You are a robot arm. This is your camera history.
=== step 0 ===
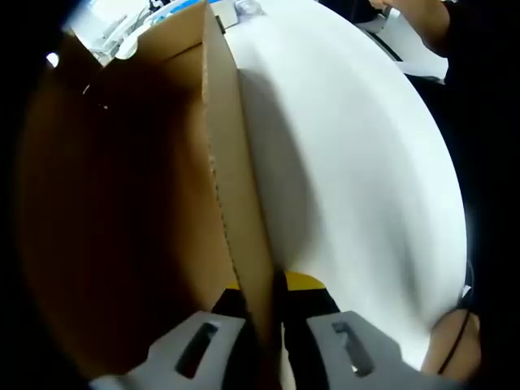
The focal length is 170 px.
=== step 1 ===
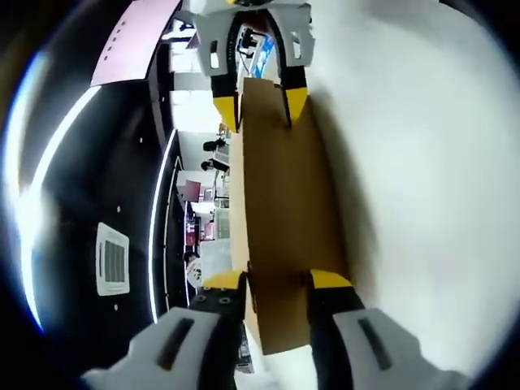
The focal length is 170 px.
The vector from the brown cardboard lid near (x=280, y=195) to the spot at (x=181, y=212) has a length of 579 centimeters.
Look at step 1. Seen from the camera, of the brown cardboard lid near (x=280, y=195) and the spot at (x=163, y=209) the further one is the spot at (x=163, y=209).
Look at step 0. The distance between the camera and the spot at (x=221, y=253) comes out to 12 centimeters.
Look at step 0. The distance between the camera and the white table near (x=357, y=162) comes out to 12 centimeters.
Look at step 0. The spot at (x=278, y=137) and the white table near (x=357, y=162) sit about 7 centimeters from each other.
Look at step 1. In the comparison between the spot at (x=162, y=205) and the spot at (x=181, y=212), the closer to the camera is the spot at (x=162, y=205).
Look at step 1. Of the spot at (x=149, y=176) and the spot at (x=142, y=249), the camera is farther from the spot at (x=149, y=176).
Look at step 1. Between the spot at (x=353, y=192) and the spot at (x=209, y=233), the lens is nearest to the spot at (x=353, y=192).
